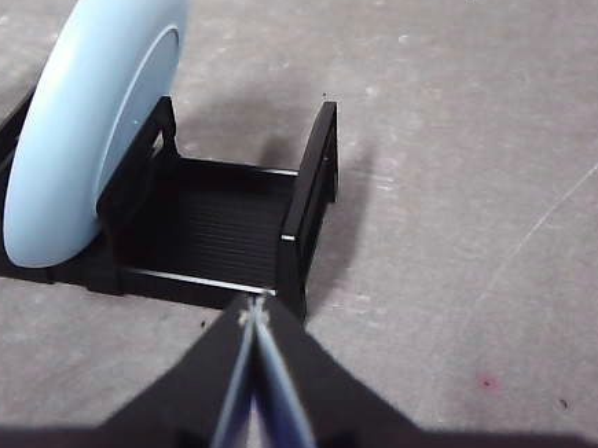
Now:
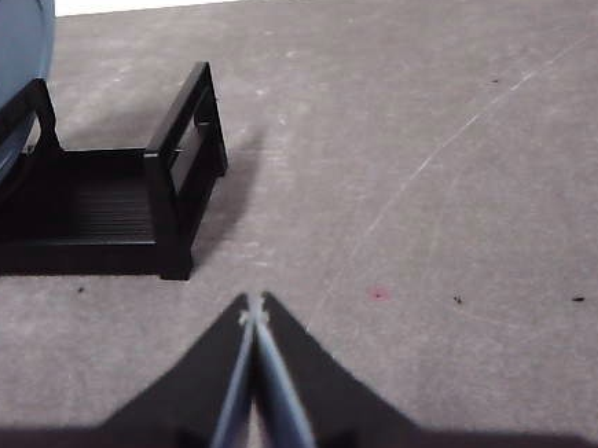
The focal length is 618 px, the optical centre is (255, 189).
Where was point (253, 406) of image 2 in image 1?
on the gripper
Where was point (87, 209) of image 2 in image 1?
[203, 227]
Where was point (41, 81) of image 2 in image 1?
[168, 98]
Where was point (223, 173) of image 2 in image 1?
[333, 201]
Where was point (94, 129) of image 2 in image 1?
[202, 118]
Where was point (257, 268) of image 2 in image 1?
[368, 328]
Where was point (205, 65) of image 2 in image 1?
[334, 108]
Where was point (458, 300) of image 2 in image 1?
[564, 403]
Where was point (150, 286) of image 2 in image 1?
hidden
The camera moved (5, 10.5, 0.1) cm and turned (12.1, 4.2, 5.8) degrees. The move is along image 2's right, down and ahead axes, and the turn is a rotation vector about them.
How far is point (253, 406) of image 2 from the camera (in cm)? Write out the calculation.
Match in image 1: it moves with the camera, so can't triangulate
Estimated depth: about 12.5 cm
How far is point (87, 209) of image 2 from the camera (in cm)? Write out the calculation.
Match in image 1: (203, 227)
Lens distortion: small
Without the rotation = (203, 227) rotated by (-12.1, -4.2, -5.8) degrees = (165, 370)
Disparity in y = 370 - 209 = 161 px
Pixels from centre = 370 - 189 = 181 px
Depth = (focal length * move down - pixels from centre * move ahead) / disparity = (618 * 10.5 - 181 * 0.1) / 161 = (6489 - 18.1) / 161 = 6470.9 / 161 = 40.2 cm
